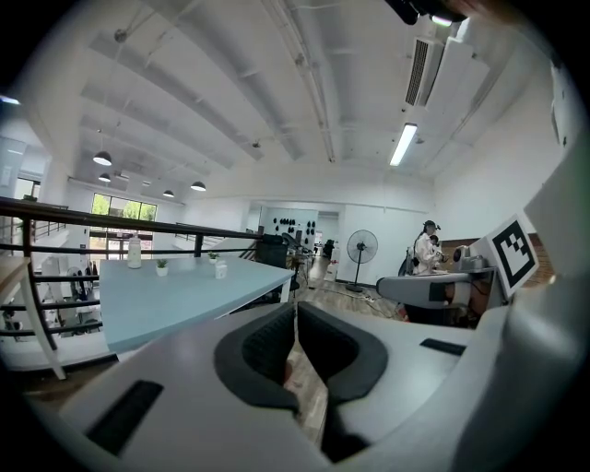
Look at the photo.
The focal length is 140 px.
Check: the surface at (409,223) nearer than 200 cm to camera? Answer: nope
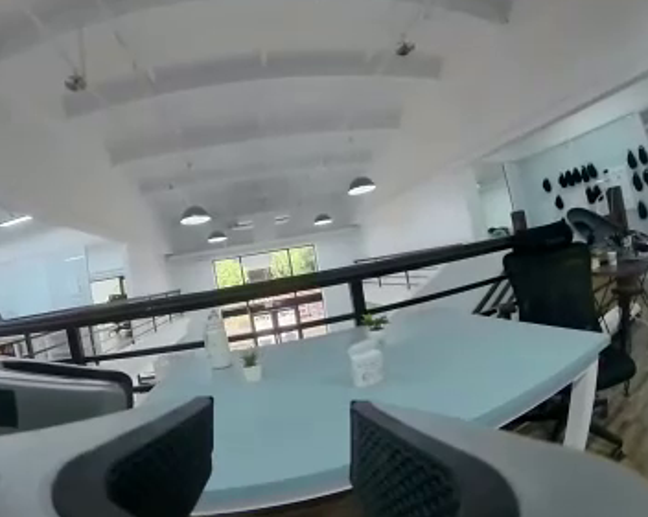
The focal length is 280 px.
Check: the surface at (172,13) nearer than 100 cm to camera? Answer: nope
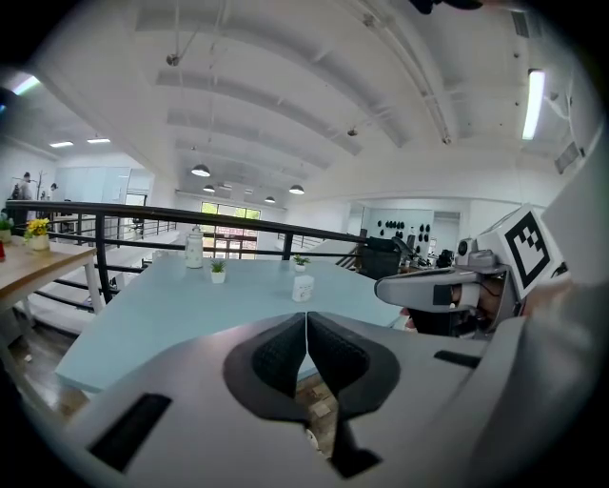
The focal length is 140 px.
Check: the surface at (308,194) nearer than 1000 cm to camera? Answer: yep
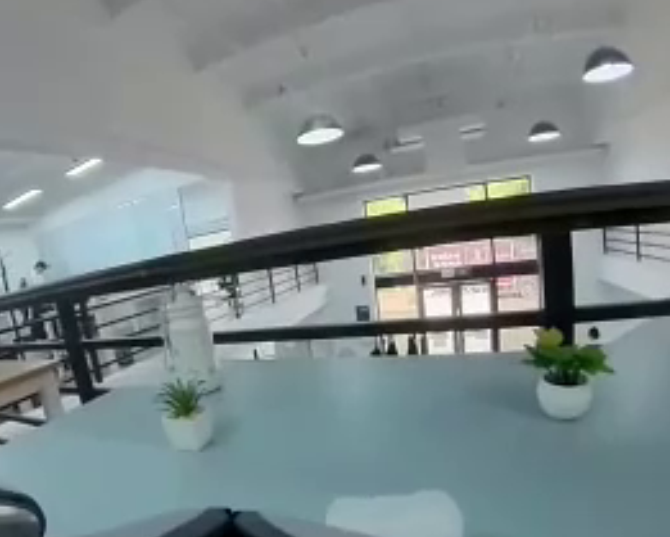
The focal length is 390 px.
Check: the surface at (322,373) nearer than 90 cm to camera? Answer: yep
